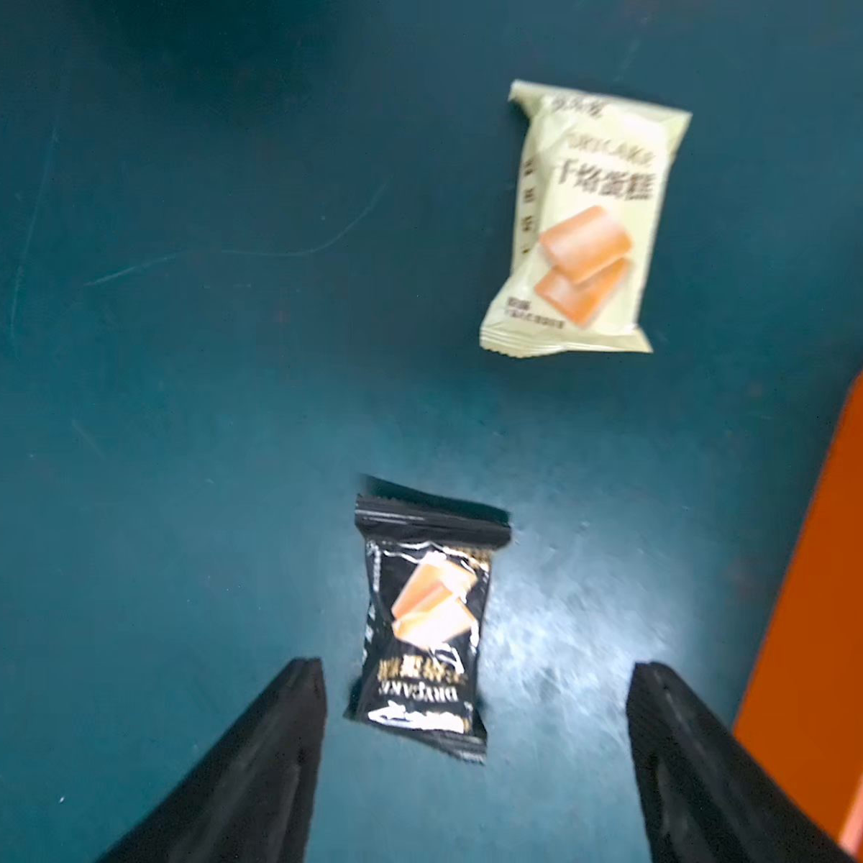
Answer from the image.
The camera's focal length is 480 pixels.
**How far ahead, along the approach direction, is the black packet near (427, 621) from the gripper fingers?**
~2.1 inches

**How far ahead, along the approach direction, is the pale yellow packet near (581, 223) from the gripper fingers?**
~3.5 inches

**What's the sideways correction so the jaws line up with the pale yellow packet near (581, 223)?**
1.2 inches right

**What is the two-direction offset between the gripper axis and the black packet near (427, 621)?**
0.7 inches left / 1.5 inches down

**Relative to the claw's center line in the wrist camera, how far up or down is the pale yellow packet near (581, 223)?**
2.8 inches up

